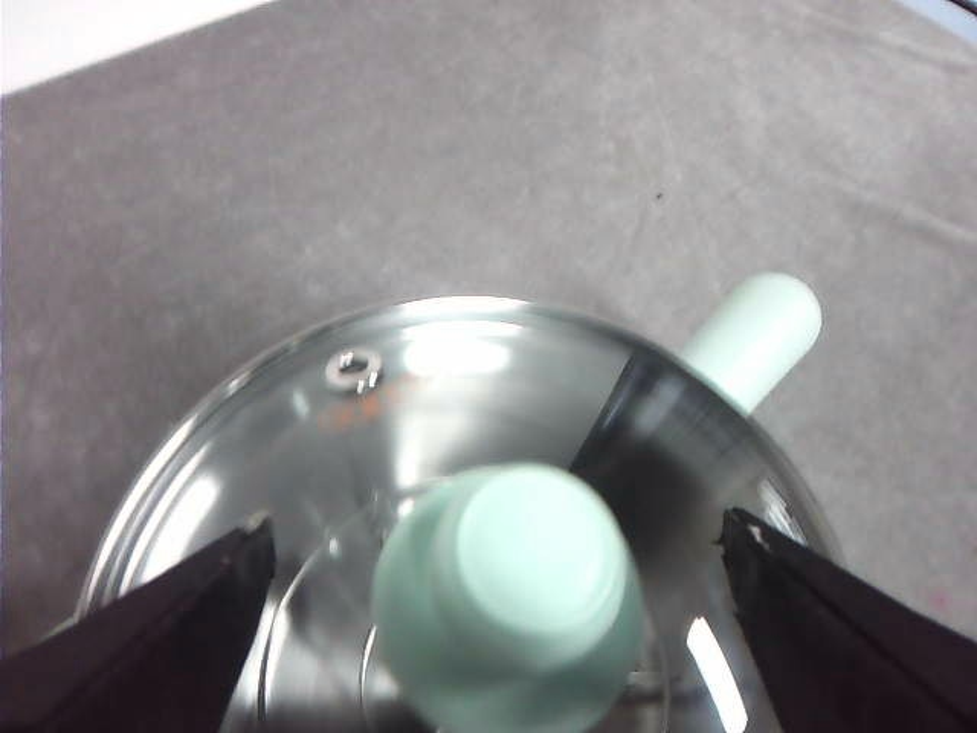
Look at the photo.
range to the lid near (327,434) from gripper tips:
6.0cm
